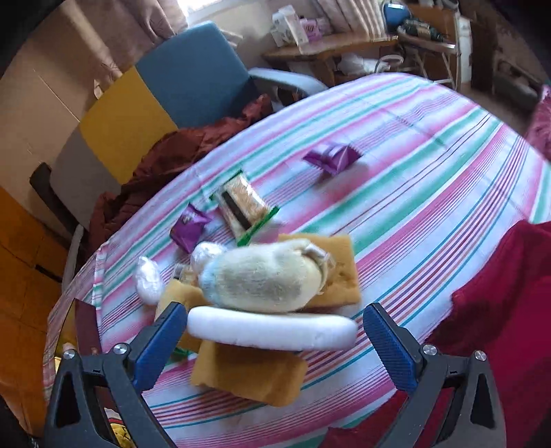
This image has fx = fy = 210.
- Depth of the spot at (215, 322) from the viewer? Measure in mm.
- 108 millimeters
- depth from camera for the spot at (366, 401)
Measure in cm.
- 11.9 centimeters
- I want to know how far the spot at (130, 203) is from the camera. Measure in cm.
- 47.5 centimeters
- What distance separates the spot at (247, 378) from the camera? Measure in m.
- 0.115 meters
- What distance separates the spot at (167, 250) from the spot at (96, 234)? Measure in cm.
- 45.3 centimeters
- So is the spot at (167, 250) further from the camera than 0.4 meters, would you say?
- no
